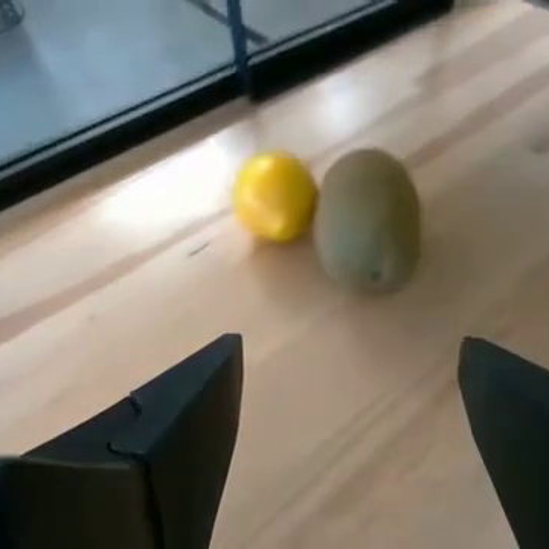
The arm nudges the brownish-green fruit at (369, 217) directly toward the yellow fruit at (273, 195). In which image direction does the brownish-green fruit at (369, 217) move, right or left?

left

If the brownish-green fruit at (369, 217) were pushed to the right in the image, would it end up nearer the photo's centre?

no

